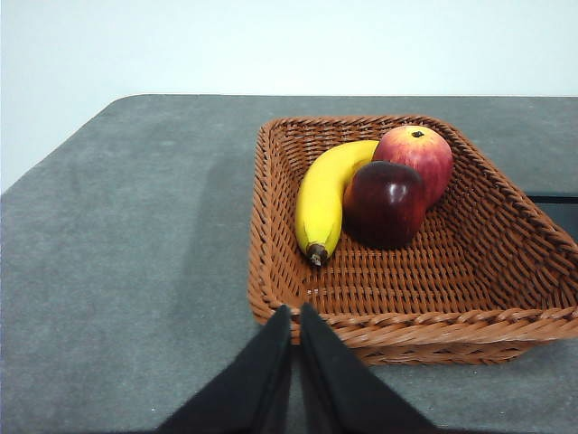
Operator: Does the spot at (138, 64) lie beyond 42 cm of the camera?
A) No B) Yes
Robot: B
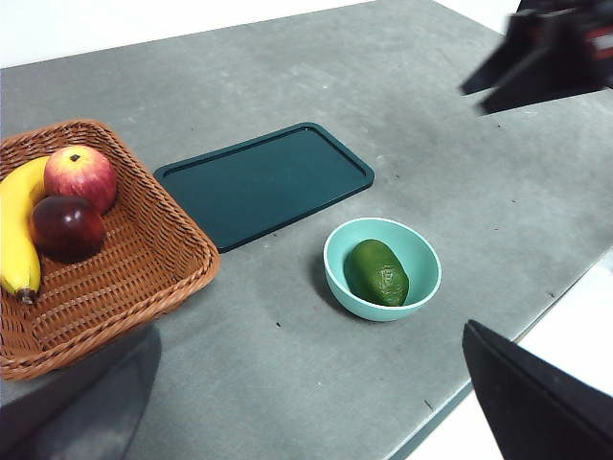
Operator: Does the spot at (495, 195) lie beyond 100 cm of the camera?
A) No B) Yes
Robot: A
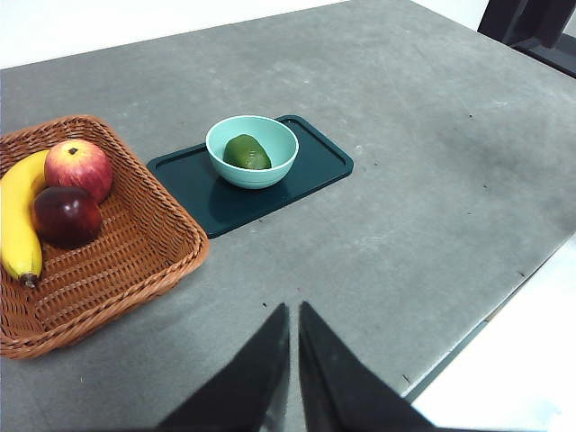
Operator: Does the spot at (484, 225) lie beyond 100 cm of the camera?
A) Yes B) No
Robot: B
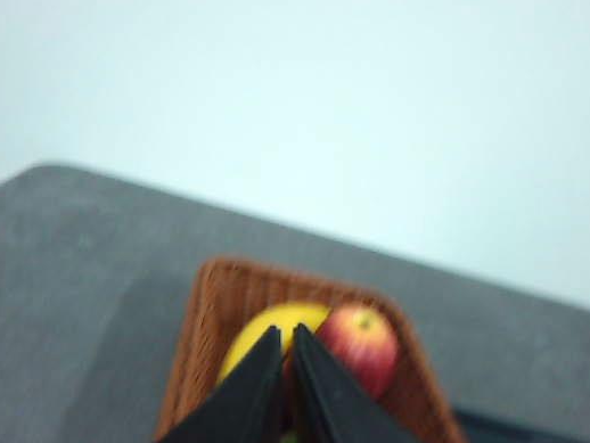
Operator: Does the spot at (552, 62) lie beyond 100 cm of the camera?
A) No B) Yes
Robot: A
